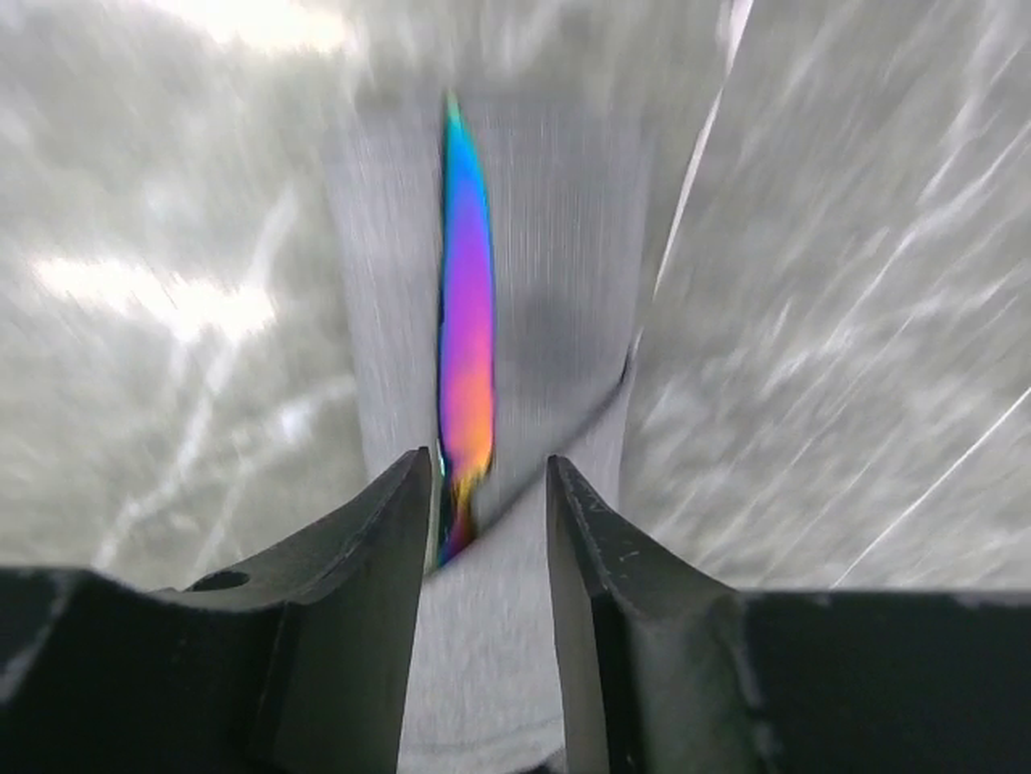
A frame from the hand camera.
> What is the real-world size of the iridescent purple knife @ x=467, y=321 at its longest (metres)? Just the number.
0.139
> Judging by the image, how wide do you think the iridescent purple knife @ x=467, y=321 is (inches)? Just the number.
0.7
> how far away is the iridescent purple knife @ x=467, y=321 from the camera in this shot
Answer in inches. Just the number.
8.0
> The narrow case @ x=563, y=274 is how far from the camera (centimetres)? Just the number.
20.4
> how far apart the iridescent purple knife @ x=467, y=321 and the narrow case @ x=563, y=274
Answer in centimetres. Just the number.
3.4
